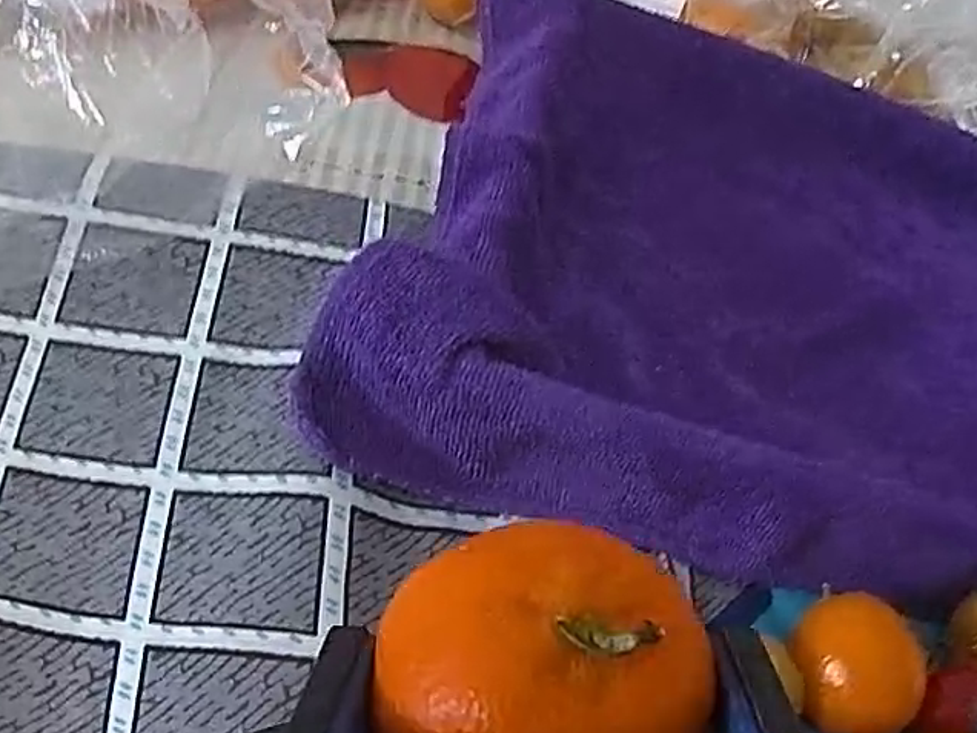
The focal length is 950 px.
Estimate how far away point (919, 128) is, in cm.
34.9
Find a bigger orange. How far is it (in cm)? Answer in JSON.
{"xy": [544, 666], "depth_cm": 10.1}
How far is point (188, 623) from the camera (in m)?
0.187
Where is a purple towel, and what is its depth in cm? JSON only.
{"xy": [715, 306], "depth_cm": 28.7}
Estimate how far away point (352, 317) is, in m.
0.207
